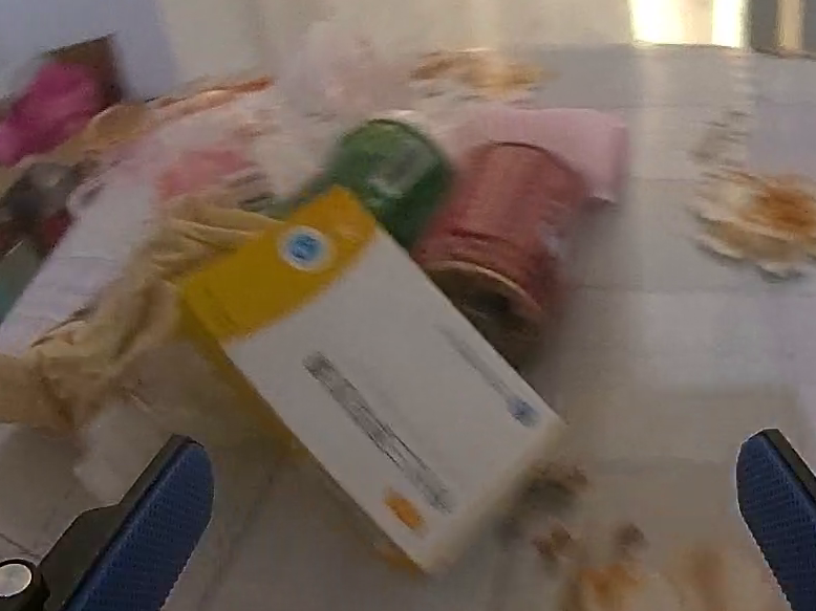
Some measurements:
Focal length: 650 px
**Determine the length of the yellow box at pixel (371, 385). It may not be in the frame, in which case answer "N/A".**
11.0 centimetres

